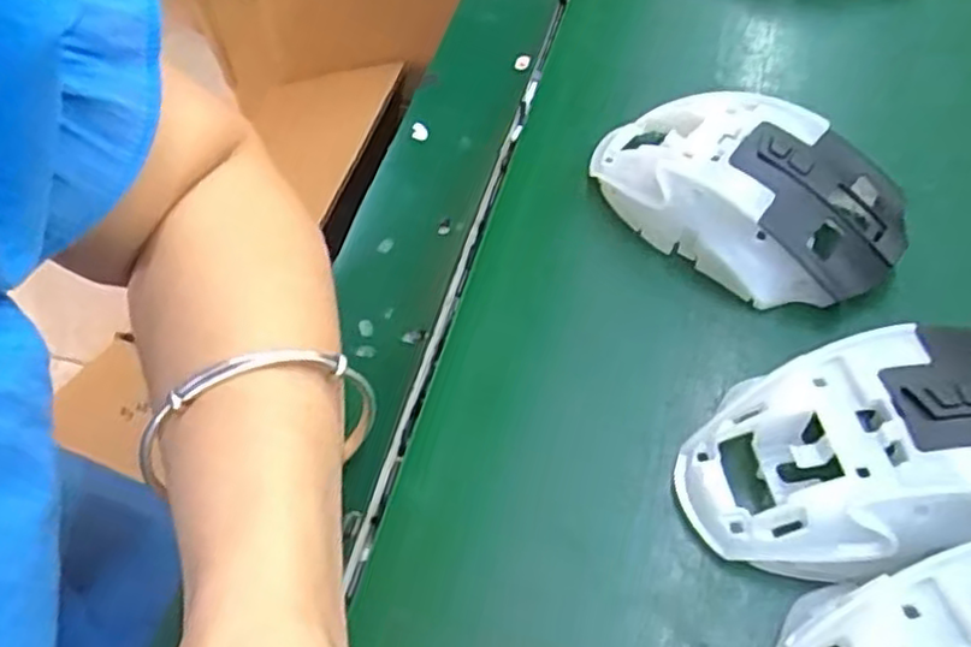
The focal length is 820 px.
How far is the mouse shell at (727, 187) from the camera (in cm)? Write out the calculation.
Edge pixels: (616, 128), (882, 284)
Real size ≈ 11.4 cm
Size in the image = sqrt((882 - 616)^2 + (284 - 128)^2) = 308 px
Distance = focal length * real size / size in the image = 820 * 11.4 / 308 = 30.4 cm
